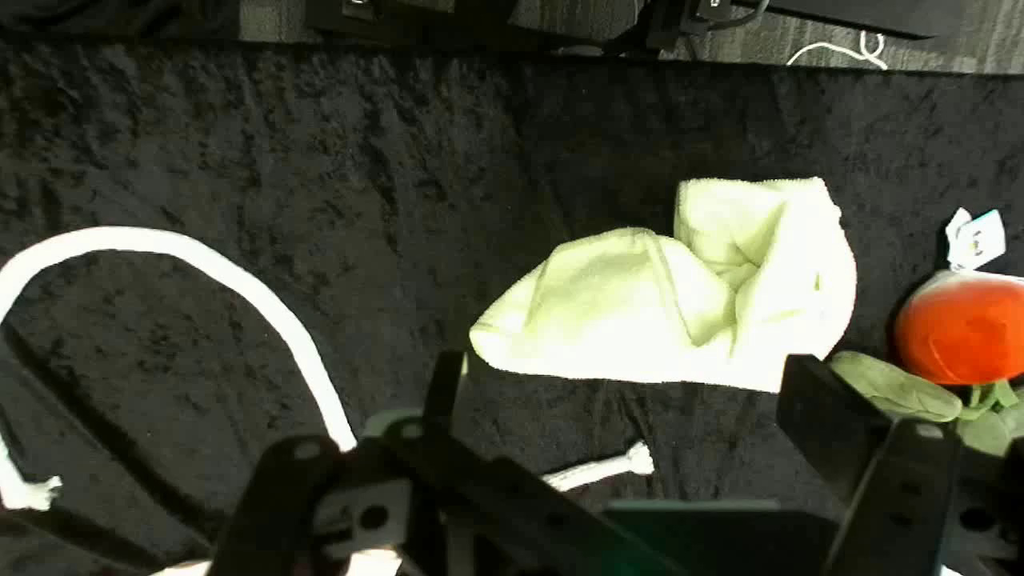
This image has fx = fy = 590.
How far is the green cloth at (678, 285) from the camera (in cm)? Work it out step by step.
Real size ≈ 20.7 cm
Edges: (512, 285), (855, 285)
Size in the image = 855 - 512 = 343 px
Depth = focal length × real size / size in the image = 590 × 20.7 / 343 = 35.6 cm
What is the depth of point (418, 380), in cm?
39.8
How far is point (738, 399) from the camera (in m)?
0.425
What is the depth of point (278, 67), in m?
0.345
